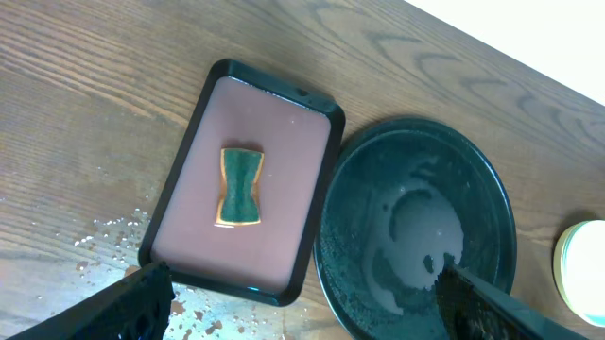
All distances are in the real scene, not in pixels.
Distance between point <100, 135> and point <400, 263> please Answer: 17.0 in
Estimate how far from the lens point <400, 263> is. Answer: 17.8 in
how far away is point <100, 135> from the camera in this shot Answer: 14.2 in
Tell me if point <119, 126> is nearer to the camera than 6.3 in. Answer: no
